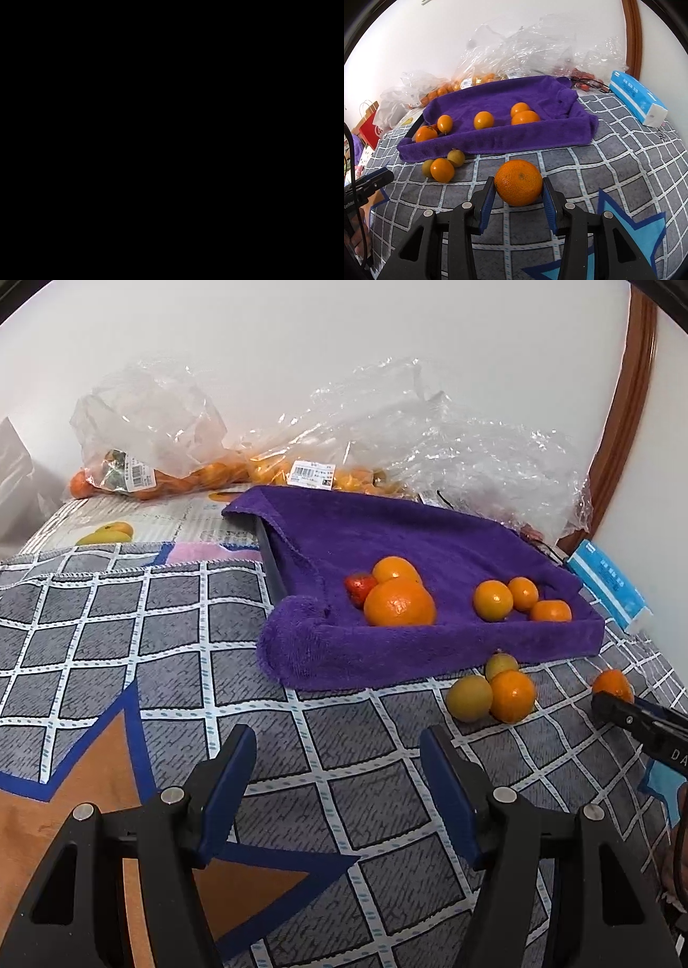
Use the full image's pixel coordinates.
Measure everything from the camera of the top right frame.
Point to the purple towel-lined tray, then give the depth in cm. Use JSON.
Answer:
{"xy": [494, 142], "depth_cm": 16.8}

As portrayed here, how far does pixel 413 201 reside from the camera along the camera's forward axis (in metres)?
0.131

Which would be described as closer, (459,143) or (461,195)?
(461,195)

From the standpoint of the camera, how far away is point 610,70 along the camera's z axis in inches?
12.20

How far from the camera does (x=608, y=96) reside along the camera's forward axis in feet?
0.799

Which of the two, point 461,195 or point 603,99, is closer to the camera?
point 461,195

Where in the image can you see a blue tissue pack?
(636, 100)

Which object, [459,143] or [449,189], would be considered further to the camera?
[459,143]

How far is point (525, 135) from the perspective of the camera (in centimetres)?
16.3

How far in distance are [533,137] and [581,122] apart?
0.065 metres

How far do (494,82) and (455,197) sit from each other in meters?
0.279

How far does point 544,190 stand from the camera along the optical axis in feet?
0.333

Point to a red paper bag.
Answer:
[370, 127]

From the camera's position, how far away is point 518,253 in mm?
86

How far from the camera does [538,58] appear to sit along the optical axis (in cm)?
28.9

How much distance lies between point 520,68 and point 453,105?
8.14 inches

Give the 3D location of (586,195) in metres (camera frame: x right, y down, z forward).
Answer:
(0.071, 0.050, 0.118)

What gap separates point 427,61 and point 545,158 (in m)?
0.606

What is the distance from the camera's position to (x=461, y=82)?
1.284 ft

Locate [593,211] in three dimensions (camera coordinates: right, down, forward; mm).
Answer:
(73, 63, 104)
